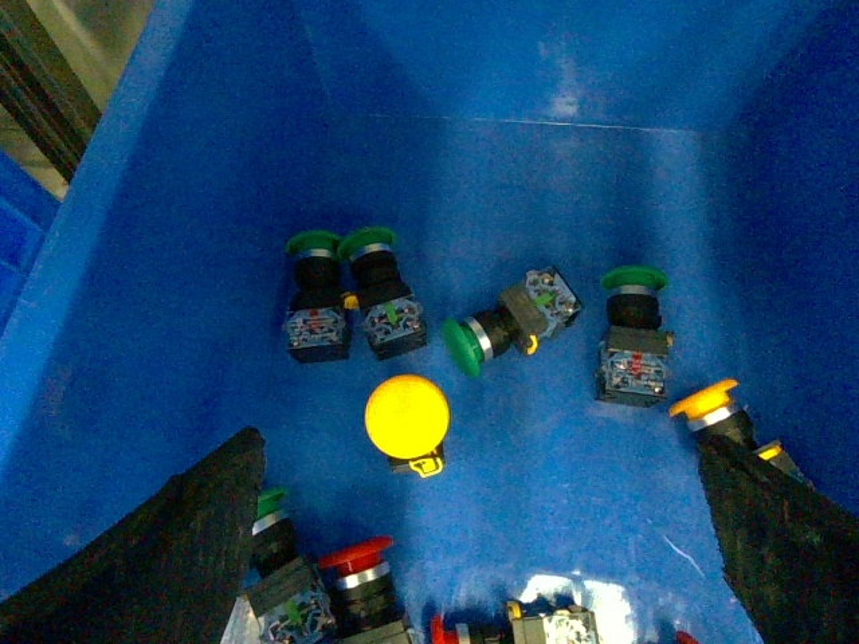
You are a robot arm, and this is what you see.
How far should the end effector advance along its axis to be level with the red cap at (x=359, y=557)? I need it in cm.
8.9 cm.
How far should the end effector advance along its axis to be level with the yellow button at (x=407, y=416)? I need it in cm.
11.1 cm.
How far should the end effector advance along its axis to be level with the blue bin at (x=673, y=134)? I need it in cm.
34.0 cm.
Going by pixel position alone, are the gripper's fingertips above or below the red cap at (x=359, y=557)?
In the picture, the gripper's fingertips are above the red cap at (x=359, y=557).
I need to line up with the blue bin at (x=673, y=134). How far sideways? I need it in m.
About 0.176 m right.
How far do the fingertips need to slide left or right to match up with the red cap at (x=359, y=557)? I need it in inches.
About 1.6 in left, I think.
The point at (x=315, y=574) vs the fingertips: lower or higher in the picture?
The point at (x=315, y=574) is lower in the picture.
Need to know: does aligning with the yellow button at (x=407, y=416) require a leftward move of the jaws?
yes
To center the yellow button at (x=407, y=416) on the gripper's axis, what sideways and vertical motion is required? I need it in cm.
Shift 1.8 cm left and 8.6 cm down.
